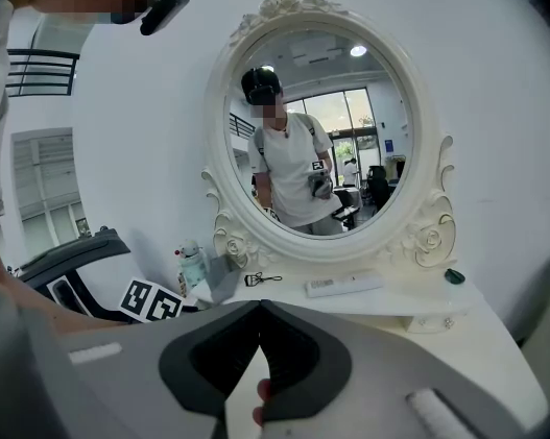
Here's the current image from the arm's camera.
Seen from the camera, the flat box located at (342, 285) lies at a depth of thirty-three centimetres.
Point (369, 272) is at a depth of thirty-five centimetres.
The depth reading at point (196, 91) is thirty-five centimetres.
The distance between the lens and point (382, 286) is thirty-one centimetres.
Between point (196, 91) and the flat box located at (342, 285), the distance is sixty-four centimetres.
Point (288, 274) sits forty-two centimetres from the camera.
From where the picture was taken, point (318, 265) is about thirty-nine centimetres away.
